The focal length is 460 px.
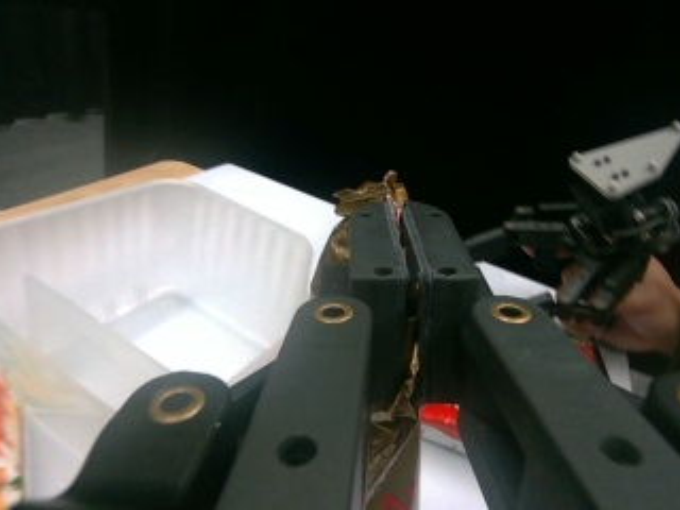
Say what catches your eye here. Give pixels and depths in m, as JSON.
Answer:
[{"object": "tray", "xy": [158, 277], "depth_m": 0.365}]

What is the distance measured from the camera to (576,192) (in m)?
0.340

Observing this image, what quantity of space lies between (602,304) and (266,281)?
233mm

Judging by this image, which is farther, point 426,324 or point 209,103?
point 209,103

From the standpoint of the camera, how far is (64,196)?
507 mm

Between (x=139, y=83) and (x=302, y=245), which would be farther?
(x=139, y=83)

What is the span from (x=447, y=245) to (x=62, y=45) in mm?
2631

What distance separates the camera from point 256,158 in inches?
53.08

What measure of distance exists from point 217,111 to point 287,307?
1.189m

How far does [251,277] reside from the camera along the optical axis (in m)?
0.330

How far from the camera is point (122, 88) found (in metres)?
1.342

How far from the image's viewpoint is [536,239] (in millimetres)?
367

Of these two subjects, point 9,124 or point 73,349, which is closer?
point 73,349

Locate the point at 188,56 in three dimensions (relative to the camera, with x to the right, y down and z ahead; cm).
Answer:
(-43.3, -56.9, 134.3)

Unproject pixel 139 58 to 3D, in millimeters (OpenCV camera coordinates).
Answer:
(-557, -547, 1309)

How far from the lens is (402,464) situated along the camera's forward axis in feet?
0.318

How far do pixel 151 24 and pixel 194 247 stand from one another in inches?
46.37

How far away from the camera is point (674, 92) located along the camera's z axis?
0.713 metres
